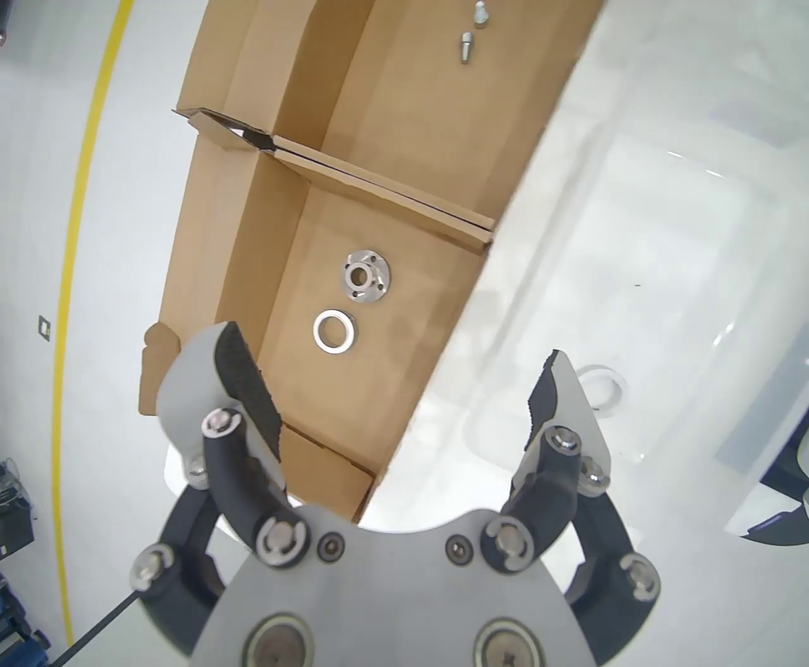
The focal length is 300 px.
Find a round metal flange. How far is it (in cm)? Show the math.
Location: (366, 271)
Endpoints: (365, 250), (365, 302)
Apparent size = 302 − 250 = 52 px
Physical size ≈ 5.4 cm
Depth = focal length × physical size / apparent size = 300 × 5.4 / 52 = 31.2 cm
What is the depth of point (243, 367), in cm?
9.9
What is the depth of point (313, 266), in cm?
34.4
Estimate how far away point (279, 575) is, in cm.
5.4
